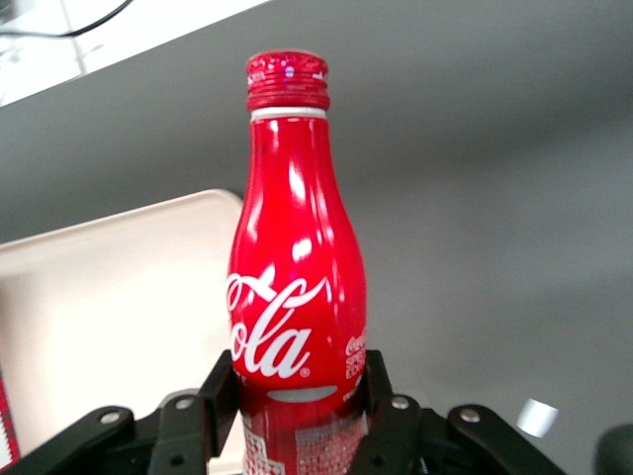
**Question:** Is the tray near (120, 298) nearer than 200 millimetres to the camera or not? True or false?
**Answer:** False.

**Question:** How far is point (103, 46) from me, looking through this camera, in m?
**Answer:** It's 0.383 metres away.

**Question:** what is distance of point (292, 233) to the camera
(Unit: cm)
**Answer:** Point (292, 233) sits about 11.6 centimetres away.

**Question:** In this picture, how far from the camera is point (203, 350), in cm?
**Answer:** Close to 37.1 centimetres.

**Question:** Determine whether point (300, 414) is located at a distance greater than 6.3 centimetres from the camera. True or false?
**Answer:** True.

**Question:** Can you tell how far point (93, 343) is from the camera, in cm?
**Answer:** It's 38.6 centimetres away.

